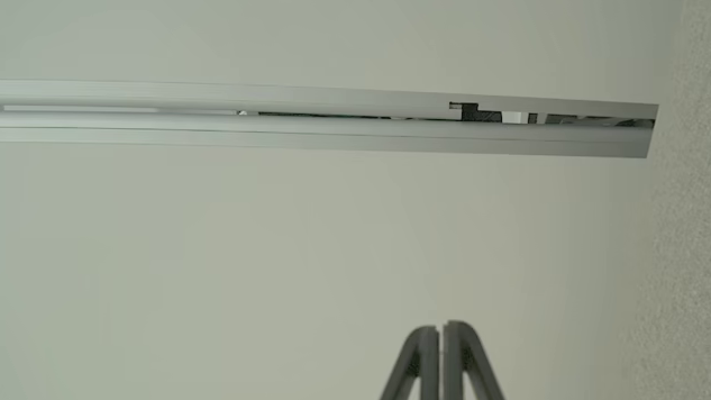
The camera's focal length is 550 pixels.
Which is nearer to the camera, would you say: point (194, 362) or point (411, 114)?
Point (411, 114)
please estimate depth for point (303, 397)
In centimetres, please. A rough figure will do. Write numbers in words.
Eighty-six centimetres
Along the viewing direction, how far away is point (494, 326) (centimetres)? A rough figure will do. Write numbers in words.
Seventy-six centimetres
